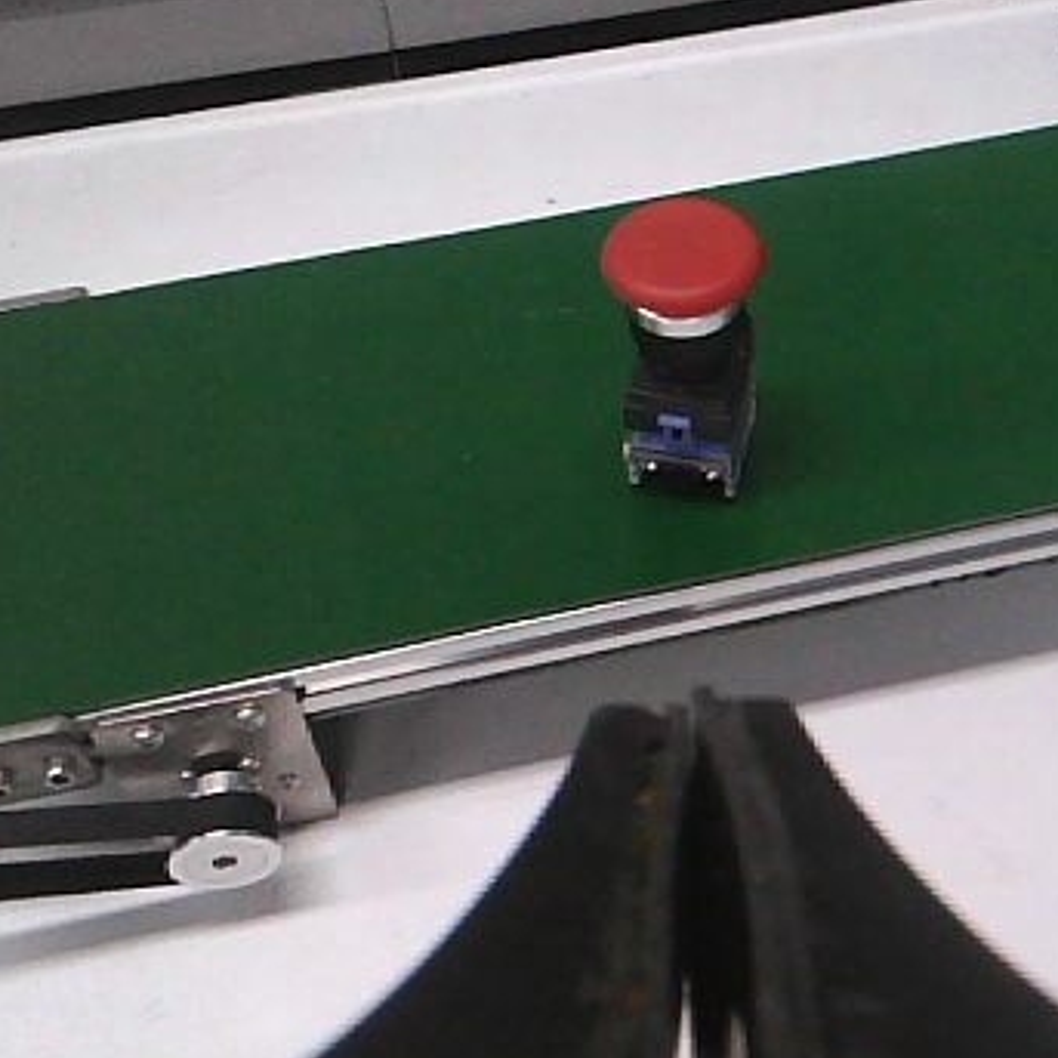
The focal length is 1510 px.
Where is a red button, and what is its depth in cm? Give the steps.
Position in the image: (686, 254)
Endpoints: (603, 257), (763, 257)
Span in the image = 763 - 603 = 160 px
True span: about 3.7 cm
Depth = focal length * true span / span in the image = 1510 * 3.7 / 160 = 34.9 cm
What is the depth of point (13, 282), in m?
0.566
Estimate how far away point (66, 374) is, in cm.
44.3
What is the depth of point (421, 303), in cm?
45.7
